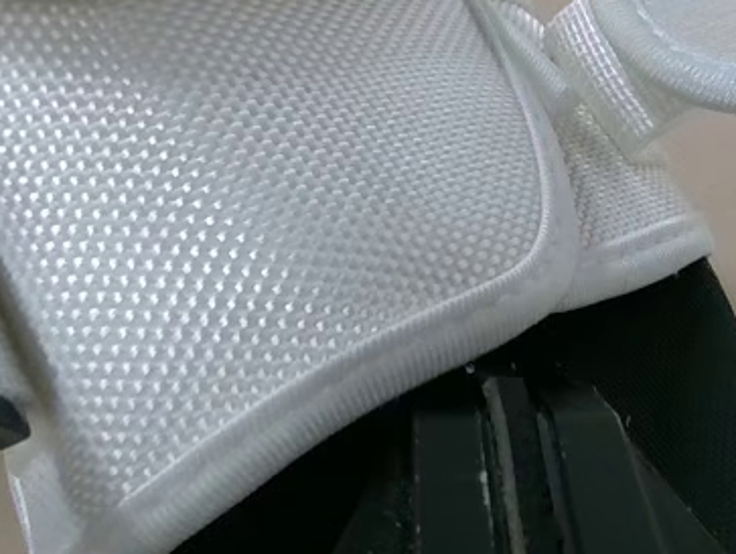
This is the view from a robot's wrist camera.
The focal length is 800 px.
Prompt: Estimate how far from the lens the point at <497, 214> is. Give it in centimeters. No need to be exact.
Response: 9 cm

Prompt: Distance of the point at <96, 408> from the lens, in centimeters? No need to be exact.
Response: 8 cm

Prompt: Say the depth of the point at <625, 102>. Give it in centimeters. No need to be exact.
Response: 11 cm

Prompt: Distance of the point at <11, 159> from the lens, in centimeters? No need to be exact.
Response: 8 cm

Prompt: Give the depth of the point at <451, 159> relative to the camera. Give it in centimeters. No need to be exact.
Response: 9 cm

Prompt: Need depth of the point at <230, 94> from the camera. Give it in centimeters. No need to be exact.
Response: 8 cm

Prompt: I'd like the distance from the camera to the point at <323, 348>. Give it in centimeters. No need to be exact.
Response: 7 cm

